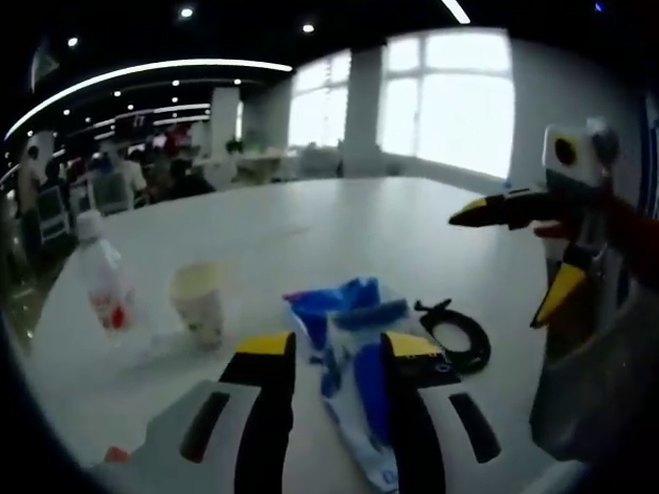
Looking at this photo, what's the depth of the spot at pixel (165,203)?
Looks like 749 millimetres.
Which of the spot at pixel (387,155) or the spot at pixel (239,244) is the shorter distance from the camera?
The spot at pixel (239,244) is nearer the lens.
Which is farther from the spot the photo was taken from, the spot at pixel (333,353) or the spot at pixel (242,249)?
The spot at pixel (242,249) lies farther out.
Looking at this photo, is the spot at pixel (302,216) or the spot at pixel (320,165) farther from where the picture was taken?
It would be the spot at pixel (320,165).
